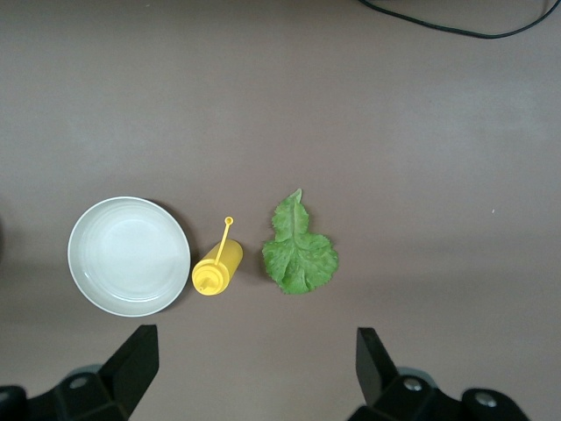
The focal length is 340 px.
<question>Could you estimate how far the yellow squeeze bottle is from the camera? Measure in inches. Just the number. Not visible? Then just say "None".</question>
<answer>16</answer>
<question>Looking at the lettuce leaf, how wide is it? Measure in inches. Just the number. Not visible? Then just say "None".</question>
<answer>4</answer>
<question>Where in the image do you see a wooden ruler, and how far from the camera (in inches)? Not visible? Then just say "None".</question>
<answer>None</answer>
